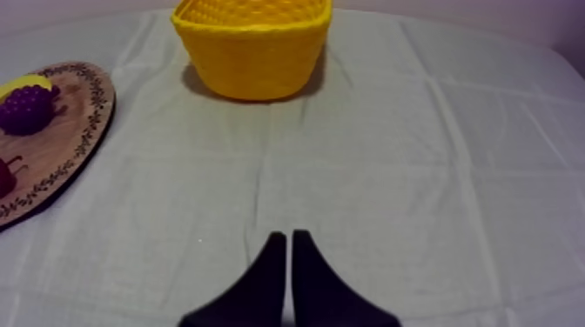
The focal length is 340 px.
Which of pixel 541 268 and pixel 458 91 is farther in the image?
pixel 458 91

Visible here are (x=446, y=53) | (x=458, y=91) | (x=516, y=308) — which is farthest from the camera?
(x=446, y=53)

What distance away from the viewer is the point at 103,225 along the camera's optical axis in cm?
27.5

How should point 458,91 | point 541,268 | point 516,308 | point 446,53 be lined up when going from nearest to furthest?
point 516,308 < point 541,268 < point 458,91 < point 446,53

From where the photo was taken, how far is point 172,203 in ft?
0.978

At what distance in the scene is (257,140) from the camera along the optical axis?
35.5 cm

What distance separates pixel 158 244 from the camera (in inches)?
10.63

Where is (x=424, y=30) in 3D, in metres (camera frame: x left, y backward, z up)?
(-0.227, -0.561, 0.249)

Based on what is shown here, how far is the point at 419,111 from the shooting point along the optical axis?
0.405m

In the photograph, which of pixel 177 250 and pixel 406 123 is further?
pixel 406 123

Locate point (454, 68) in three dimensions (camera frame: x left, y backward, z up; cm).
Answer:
(-24.4, -48.4, 15.4)

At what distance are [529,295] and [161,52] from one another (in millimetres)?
561

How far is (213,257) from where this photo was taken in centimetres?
26.8

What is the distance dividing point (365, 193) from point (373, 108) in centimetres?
13.0

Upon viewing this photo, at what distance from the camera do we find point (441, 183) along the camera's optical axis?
0.333 m

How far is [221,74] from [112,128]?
0.147 meters

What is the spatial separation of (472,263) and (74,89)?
53.2cm

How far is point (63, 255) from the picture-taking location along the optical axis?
249 mm

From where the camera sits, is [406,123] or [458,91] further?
[458,91]

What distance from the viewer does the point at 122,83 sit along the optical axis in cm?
41.0

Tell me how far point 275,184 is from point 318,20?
170mm

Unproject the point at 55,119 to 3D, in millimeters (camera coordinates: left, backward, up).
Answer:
(327, -360, 60)

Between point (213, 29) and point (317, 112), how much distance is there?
15.3cm
